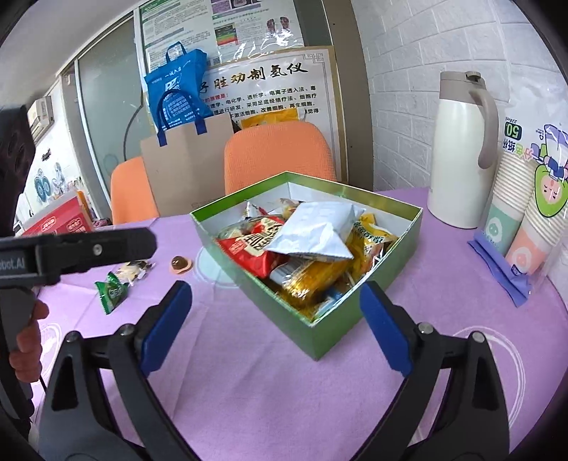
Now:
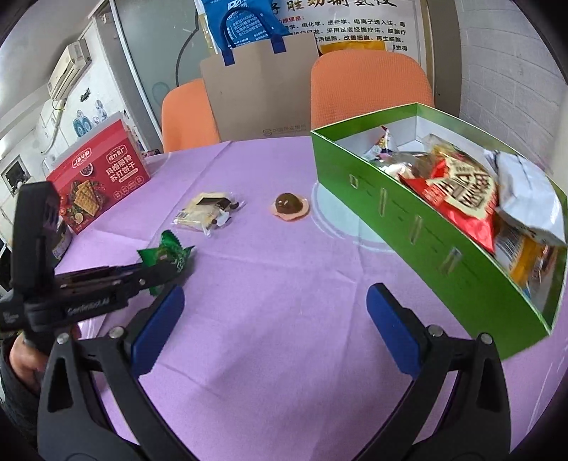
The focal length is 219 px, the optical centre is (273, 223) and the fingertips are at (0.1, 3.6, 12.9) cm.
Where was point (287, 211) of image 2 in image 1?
[178, 268]
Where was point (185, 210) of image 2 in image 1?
[120, 269]
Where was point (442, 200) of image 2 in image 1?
[241, 249]
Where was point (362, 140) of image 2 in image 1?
[234, 212]
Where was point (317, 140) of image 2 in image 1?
[193, 220]
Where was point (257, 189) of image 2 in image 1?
[165, 255]
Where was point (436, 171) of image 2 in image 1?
[254, 229]
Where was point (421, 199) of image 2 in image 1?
[223, 252]
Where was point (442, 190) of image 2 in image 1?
[244, 242]
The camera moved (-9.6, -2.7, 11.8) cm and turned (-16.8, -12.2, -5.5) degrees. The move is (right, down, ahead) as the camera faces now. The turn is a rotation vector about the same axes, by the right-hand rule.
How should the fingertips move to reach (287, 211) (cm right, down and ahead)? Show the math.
In image 1: (178, 268)
Lens distortion: too large to triangulate
Depth by eye ≈ 23.0 cm
Right of the camera = (x - centre x) × depth / focal length = (287 - 273) × 23.0 / 219 = 1.5 cm
Down from the camera = (y - centre y) × depth / focal length = (211 - 223) × 23.0 / 219 = -1.3 cm
From the fingertips = (right, down, depth) - fingertips = (1.5, -1.3, 23.0) - (0.1, 3.6, 12.9) = (1.4, -4.9, 10.1) cm
Between the fingers? no
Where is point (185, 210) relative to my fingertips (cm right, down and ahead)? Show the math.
In image 1: (120, 269)
Lens distortion: too large to triangulate
Depth by eye ≈ 27.0 cm
Right of the camera ≈ -11.5 cm
Down from the camera ≈ -1.7 cm
From the fingertips = (right, down, depth) - fingertips = (-11.5, -1.7, 27.0) - (0.1, 3.6, 12.9) = (-11.6, -5.3, 14.1) cm
Between the fingers? no
